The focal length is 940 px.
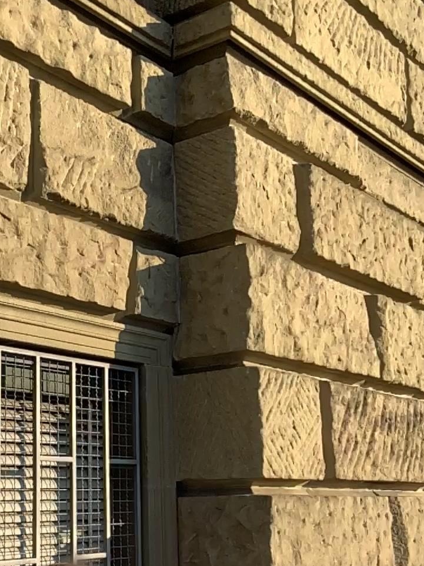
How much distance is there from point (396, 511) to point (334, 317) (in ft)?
3.29

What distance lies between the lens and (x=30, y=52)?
3380 millimetres

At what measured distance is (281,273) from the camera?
3950 millimetres

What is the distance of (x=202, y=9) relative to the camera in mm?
4142

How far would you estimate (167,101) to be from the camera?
13.3ft

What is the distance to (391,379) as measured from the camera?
4632mm

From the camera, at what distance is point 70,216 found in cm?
347

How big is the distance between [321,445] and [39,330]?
4.50 ft

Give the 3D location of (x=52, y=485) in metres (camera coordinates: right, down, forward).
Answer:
(-0.60, 0.76, 3.45)

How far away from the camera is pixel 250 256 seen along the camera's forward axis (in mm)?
3803

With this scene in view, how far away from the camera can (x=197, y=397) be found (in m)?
3.82

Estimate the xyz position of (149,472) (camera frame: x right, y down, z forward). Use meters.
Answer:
(-0.25, 0.77, 3.75)

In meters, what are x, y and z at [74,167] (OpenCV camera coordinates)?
(-0.51, -0.43, 3.52)

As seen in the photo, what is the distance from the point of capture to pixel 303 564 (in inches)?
146
